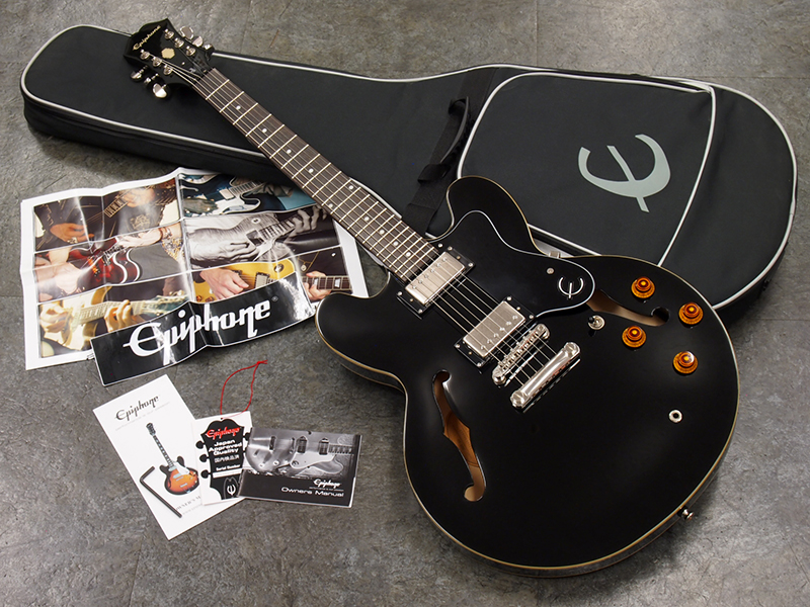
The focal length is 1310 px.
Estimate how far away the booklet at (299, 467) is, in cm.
153.9
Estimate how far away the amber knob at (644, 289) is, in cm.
153.7
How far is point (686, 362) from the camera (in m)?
1.474
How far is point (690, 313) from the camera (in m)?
1.500
